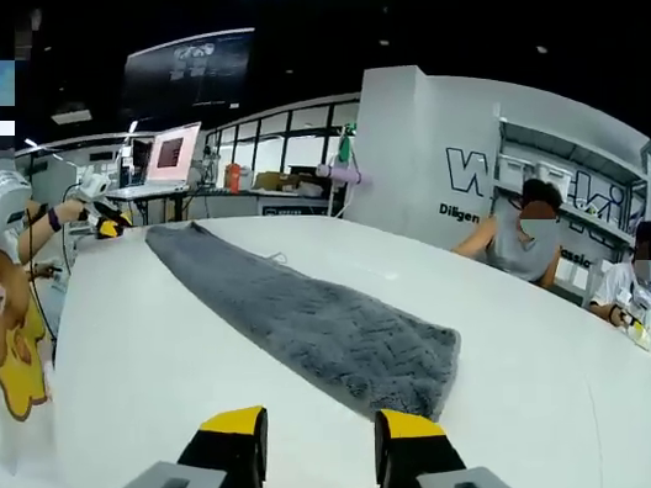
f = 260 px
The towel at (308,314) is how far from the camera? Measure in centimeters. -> 30.9 cm.
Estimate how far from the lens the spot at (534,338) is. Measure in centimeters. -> 34.4 cm.
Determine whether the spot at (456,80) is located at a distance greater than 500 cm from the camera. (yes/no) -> No.
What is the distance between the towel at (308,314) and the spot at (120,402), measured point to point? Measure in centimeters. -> 23.7 cm.
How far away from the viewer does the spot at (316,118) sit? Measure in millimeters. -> 4516 mm.
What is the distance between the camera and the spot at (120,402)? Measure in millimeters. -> 139 mm.
